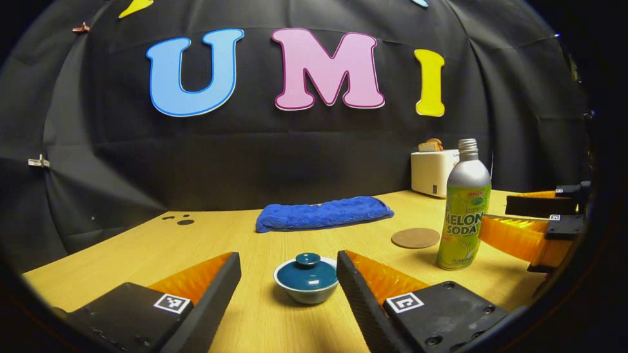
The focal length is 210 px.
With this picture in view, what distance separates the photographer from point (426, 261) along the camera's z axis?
26.9cm

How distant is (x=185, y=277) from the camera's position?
97 mm

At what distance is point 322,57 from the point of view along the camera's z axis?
23.63 inches

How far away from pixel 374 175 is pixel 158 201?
32.12 inches

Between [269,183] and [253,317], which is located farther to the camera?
[269,183]

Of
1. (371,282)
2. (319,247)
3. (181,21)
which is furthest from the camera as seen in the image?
(181,21)

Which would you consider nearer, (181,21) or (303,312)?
(303,312)

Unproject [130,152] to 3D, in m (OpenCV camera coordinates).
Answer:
(-0.625, -0.077, 0.505)

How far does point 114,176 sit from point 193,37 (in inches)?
25.13

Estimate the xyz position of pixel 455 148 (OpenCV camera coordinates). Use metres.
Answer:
(0.663, -0.130, 0.796)

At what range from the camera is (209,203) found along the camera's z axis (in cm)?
65.6

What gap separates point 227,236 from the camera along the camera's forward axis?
1.484ft

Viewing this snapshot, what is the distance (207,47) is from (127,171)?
57.0 centimetres

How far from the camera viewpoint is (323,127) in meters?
0.668

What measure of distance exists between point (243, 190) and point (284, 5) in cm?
80.5

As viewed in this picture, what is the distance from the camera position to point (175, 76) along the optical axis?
0.477 metres

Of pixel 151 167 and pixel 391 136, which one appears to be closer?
pixel 151 167

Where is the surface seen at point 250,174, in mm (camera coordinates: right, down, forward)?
(-206, -4, 657)

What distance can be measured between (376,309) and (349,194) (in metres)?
0.683

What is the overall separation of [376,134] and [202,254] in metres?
0.673

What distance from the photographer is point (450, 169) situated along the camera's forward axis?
23.07 inches

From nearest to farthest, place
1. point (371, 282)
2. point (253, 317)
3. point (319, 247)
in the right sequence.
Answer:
point (371, 282)
point (253, 317)
point (319, 247)

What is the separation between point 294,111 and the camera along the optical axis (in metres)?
0.633
